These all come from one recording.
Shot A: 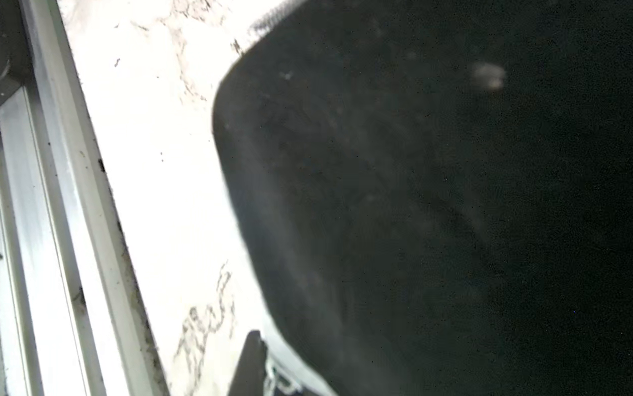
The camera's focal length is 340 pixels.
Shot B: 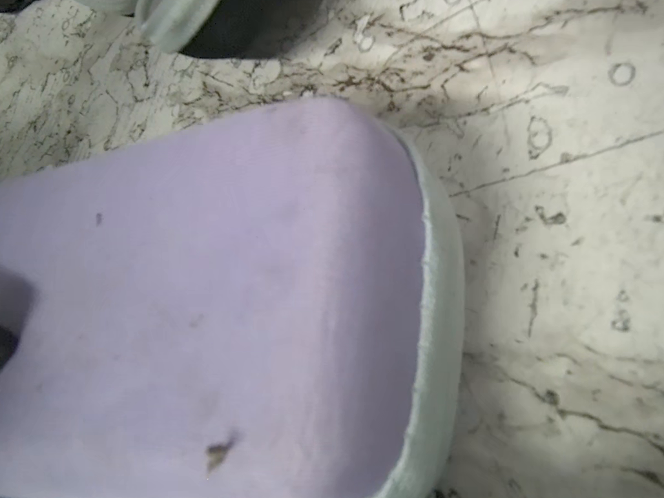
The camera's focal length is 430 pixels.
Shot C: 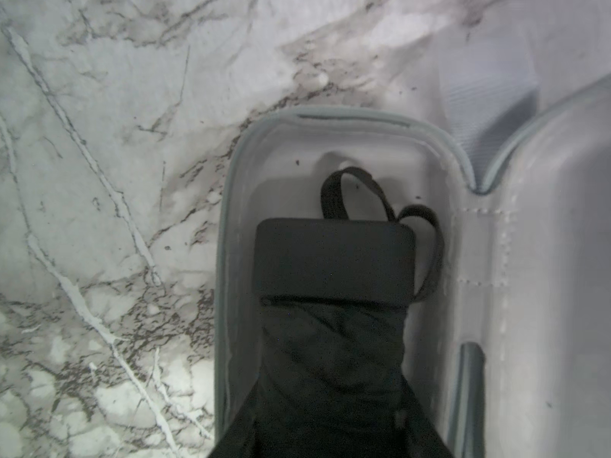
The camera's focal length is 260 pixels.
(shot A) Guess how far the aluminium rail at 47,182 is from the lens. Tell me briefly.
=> The aluminium rail at 47,182 sits 14.1 cm from the camera.
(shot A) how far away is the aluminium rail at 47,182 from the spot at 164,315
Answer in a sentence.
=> The vector from the spot at 164,315 to the aluminium rail at 47,182 has a length of 8.7 cm.
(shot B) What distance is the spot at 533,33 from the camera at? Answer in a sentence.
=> From the lens, the spot at 533,33 is about 11.0 cm away.
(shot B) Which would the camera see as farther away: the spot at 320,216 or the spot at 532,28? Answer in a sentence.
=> Of the spot at 320,216 and the spot at 532,28, the one sitting further away is the spot at 532,28.
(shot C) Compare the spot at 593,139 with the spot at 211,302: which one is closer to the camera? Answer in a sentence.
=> Weighing the spot at 593,139 against the spot at 211,302 for camera distance, the nearer is the spot at 593,139.
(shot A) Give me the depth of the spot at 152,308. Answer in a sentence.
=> Seen from the camera, the spot at 152,308 lies at a depth of 12.1 cm.
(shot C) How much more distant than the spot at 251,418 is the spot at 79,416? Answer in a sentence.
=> Measured from the camera, the spot at 79,416 sits behind the spot at 251,418 by 6.7 cm.
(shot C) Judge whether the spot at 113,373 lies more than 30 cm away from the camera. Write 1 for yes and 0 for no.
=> 0
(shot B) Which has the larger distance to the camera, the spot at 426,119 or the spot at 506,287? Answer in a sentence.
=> Out of the spot at 426,119 and the spot at 506,287, the one further from the camera is the spot at 426,119.
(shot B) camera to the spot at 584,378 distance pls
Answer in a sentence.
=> The distance between the lens and the spot at 584,378 is 8.4 cm.
